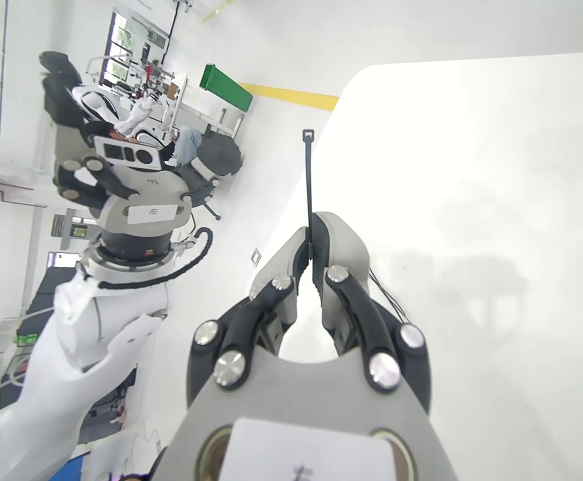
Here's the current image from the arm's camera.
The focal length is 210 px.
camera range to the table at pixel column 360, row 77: 384 mm
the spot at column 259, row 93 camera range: 2270 mm
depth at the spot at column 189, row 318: 2406 mm
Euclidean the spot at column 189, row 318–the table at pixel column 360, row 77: 2887 mm
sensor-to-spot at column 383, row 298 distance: 276 mm
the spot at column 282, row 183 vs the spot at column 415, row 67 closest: the spot at column 415, row 67
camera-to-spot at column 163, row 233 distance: 208 mm
